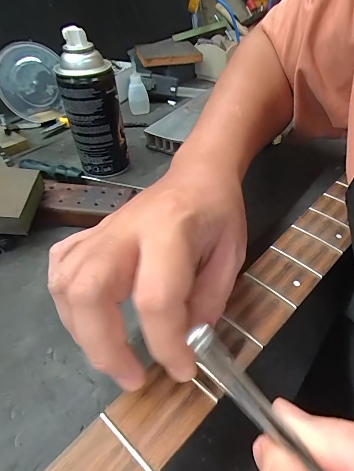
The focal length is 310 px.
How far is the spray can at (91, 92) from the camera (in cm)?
36.9
